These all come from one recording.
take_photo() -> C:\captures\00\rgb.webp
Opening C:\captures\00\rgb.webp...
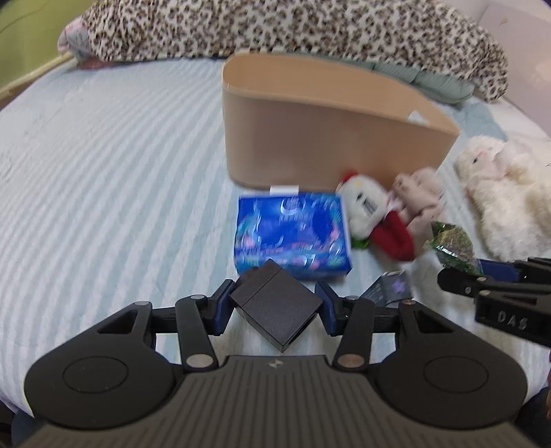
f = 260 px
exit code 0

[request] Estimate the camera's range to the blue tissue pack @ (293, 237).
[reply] It's roughly 0.201 m from the lens.
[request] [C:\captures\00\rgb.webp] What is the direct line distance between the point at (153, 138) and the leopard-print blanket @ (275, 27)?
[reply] Approximately 0.471 m.
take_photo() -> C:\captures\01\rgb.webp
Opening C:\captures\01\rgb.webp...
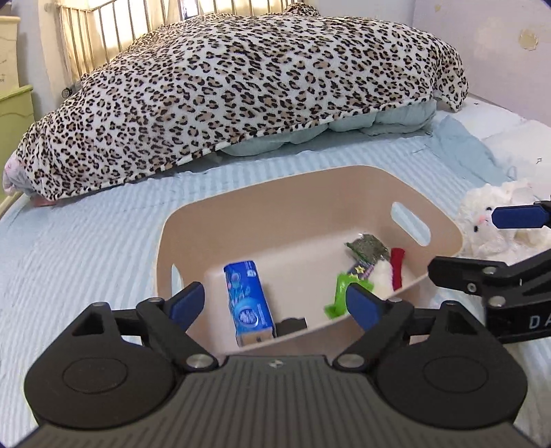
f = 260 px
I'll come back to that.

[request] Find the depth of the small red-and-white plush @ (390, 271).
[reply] Its depth is about 0.279 m.
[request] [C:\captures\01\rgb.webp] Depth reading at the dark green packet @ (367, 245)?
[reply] I'd say 0.351 m.
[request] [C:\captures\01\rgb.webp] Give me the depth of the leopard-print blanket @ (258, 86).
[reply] About 0.519 m from the camera.
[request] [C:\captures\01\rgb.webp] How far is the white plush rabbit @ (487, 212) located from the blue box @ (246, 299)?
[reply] Best guess: 0.337 m.
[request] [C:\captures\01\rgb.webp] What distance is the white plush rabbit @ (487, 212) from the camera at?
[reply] 0.269 m from the camera.
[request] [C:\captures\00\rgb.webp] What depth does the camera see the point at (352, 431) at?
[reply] Approximately 0.037 m.
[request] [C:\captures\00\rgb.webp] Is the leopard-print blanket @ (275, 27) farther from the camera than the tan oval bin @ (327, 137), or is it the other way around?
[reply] the leopard-print blanket
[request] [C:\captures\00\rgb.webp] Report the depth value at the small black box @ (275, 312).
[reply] The camera is 0.120 m from the small black box @ (275, 312).
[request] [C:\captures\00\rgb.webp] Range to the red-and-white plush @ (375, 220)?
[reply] Estimated at 0.227 m.
